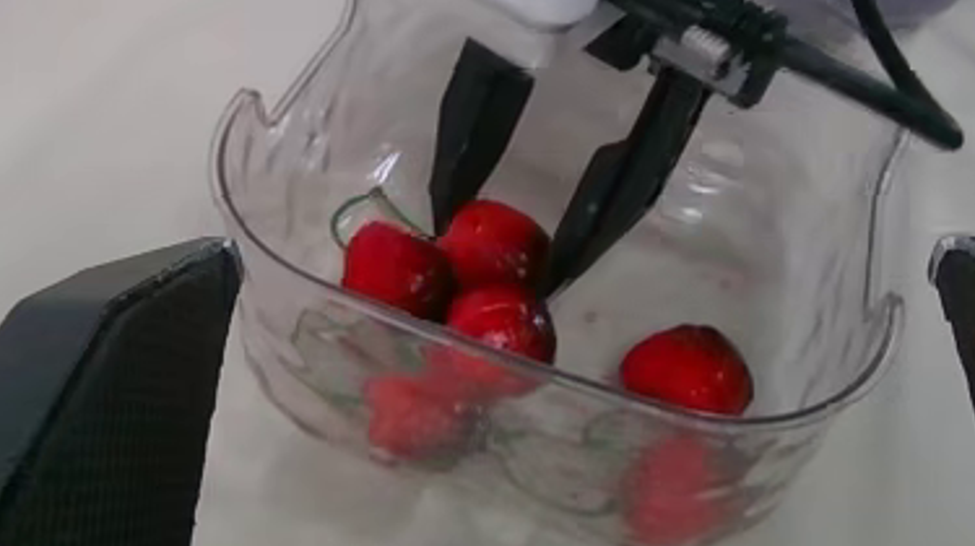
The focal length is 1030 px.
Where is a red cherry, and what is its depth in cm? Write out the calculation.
Location: (687, 365)
Endpoints: (632, 348), (751, 384)
Size in the image = √((751 - 632)² + (384 - 348)²) = 124 px
Real size ≈ 3.2 cm
Depth = focal length · real size / size in the image = 1030 · 3.2 / 124 = 26.6 cm
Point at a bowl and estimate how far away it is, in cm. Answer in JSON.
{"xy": [763, 235], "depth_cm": 32.3}
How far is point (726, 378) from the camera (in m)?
0.259
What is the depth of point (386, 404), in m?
0.231
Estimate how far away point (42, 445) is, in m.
0.063
